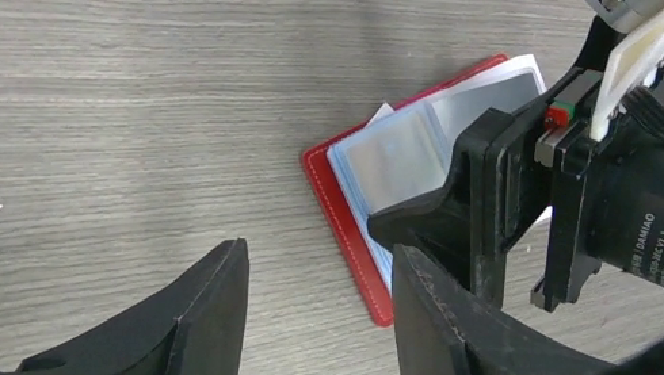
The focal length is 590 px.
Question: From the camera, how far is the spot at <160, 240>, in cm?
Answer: Roughly 26.6 cm

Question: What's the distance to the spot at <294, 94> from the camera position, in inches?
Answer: Roughly 11.9 in

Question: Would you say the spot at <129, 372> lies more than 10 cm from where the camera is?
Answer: No

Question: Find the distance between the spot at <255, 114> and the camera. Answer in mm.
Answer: Roughly 292 mm

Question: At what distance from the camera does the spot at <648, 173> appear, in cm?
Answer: Roughly 20.0 cm

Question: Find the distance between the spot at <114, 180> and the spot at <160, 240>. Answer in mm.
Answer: Roughly 34 mm

